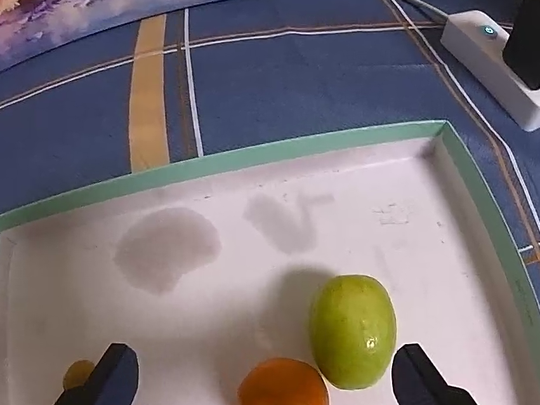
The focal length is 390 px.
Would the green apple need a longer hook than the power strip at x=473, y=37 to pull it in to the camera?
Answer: no
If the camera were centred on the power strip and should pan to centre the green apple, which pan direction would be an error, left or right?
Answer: right
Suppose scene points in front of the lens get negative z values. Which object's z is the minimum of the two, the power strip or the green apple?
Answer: the power strip
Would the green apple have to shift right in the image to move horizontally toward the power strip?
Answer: yes
